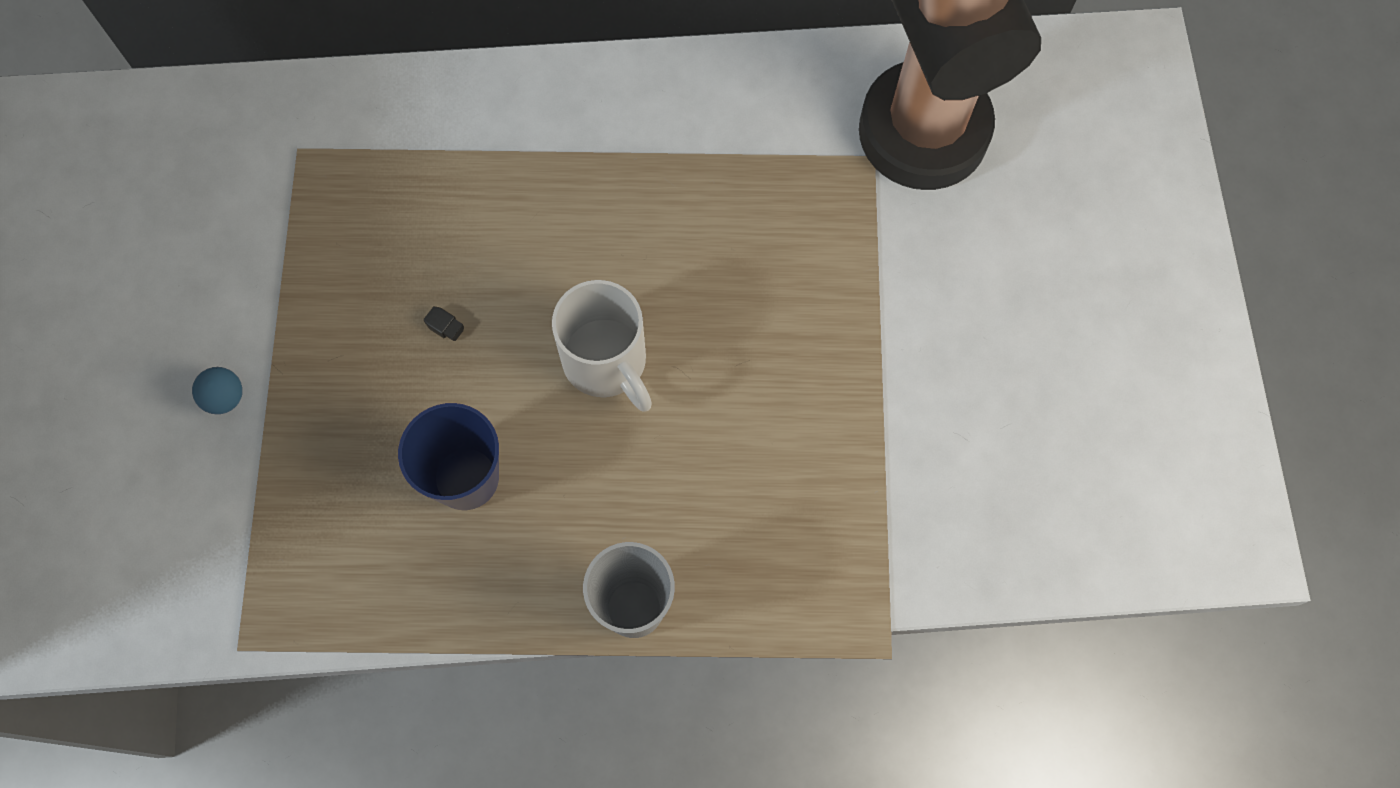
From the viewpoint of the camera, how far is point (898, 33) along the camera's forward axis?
1237 millimetres

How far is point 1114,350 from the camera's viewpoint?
113.9 cm

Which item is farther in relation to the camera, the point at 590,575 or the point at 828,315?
the point at 828,315

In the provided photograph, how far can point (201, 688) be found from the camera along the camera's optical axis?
1634 millimetres

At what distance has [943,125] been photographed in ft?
3.671

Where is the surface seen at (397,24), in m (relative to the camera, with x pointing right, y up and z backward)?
(-0.349, 0.426, -1.523)

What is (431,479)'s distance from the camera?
42.50 inches

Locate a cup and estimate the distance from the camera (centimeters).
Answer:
(629, 589), 106.4 centimeters

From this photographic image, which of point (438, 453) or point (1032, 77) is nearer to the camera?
point (438, 453)

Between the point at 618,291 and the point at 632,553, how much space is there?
0.216 metres

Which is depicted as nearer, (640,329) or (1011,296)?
(640,329)

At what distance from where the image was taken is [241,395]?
1103 mm

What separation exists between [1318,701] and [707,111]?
42.63 inches

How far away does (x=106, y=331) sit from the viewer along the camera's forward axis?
1.138 m

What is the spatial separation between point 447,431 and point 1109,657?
0.974 m

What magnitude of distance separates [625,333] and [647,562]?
222mm

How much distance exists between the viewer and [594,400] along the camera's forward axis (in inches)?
44.04

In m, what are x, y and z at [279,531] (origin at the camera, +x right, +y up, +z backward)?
(-0.344, -0.113, -1.081)
